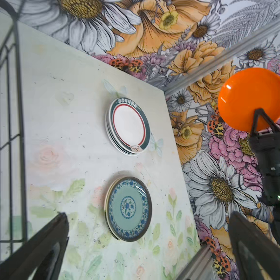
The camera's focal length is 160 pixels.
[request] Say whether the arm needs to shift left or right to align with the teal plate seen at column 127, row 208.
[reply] Left
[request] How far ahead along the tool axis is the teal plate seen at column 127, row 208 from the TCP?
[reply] 9.9 inches
